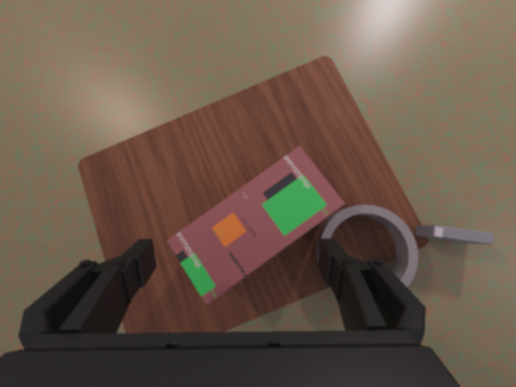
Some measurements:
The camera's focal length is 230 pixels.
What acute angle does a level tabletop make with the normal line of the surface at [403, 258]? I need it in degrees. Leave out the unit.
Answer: 1
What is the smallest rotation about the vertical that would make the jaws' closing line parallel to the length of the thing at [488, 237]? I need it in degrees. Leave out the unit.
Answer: 9
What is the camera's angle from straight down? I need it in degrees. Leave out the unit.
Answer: 10
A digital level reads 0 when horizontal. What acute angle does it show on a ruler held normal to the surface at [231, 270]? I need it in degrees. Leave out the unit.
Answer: 90
